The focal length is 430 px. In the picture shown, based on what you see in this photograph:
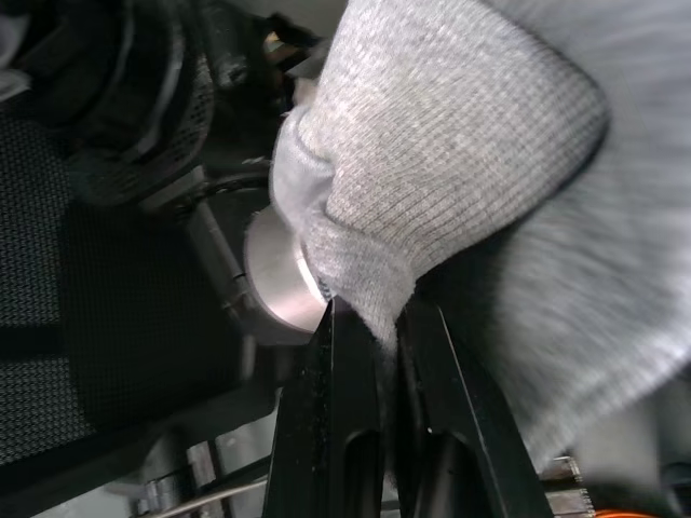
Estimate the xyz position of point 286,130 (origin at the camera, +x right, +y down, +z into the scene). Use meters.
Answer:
(-0.013, -0.032, 0.105)

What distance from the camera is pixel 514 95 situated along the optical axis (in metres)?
0.07

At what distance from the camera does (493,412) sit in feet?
0.21

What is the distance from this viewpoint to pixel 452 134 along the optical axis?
7.2 centimetres

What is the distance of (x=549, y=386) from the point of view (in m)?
0.07

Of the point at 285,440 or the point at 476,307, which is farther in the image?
the point at 476,307

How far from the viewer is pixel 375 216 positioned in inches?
2.95

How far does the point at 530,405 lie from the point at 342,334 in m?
0.04

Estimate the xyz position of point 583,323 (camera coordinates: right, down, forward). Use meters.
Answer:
(0.039, 0.010, 0.068)

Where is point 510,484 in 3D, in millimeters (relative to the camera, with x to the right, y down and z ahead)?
(23, 31, 57)

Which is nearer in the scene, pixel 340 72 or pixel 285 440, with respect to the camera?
pixel 285 440

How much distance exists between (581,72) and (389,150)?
0.03 m

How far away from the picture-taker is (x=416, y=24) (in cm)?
7.6

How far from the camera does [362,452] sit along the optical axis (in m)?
0.06

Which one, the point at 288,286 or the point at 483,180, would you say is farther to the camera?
the point at 288,286

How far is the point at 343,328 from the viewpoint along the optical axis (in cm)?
7.2

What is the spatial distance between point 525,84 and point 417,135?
0.02 m

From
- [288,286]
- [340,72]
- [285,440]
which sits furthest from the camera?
[288,286]

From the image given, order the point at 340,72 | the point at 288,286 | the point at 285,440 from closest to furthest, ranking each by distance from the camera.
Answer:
the point at 285,440
the point at 340,72
the point at 288,286

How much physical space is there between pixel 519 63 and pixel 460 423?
58 mm

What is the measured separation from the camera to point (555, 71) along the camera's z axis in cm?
6.7

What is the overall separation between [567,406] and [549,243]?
27 millimetres
